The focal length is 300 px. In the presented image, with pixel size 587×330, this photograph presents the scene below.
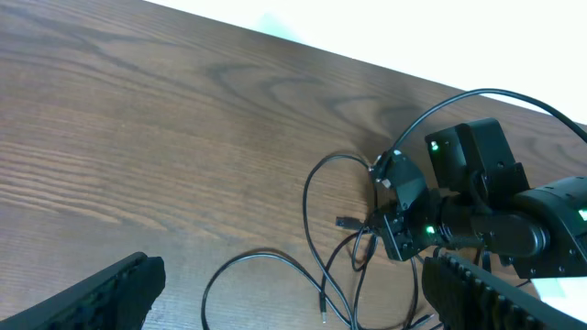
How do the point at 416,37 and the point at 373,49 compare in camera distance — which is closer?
the point at 416,37

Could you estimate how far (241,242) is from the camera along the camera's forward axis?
1.402ft

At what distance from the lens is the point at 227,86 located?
480 mm

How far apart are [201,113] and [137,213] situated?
0.171 m

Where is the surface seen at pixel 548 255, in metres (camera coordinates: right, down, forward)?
(0.185, 0.066, 0.215)

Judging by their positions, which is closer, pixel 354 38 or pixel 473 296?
pixel 473 296

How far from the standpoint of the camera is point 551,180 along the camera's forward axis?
58.6cm

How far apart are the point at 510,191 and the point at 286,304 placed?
0.311m

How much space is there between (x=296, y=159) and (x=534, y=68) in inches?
17.28

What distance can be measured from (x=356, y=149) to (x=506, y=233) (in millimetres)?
291

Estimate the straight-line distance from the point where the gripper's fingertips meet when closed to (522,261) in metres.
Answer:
0.232

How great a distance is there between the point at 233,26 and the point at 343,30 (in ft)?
0.615

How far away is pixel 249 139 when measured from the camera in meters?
0.467

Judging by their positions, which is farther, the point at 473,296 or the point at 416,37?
the point at 416,37

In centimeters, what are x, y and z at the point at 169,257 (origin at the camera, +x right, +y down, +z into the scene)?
(-17.1, 12.5, 40.2)

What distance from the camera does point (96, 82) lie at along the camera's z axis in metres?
0.436

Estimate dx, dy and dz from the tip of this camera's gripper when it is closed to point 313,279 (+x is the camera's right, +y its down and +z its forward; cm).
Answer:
(2.7, 13.3, 34.1)

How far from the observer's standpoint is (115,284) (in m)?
0.071

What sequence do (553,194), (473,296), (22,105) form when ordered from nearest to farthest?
(473,296) < (553,194) < (22,105)

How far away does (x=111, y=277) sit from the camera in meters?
0.072

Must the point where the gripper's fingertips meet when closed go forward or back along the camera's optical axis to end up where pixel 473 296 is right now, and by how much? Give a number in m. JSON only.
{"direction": "back", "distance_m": 0.023}

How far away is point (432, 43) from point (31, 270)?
0.653 metres

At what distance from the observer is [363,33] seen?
19.19 inches

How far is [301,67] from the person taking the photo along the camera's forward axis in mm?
520

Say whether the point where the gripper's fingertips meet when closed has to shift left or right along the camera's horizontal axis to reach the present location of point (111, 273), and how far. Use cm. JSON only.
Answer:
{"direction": "left", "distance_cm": 4.5}

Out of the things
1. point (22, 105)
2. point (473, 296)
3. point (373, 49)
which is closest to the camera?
point (473, 296)

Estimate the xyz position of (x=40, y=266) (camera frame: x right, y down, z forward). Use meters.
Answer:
(-0.317, 0.126, 0.367)
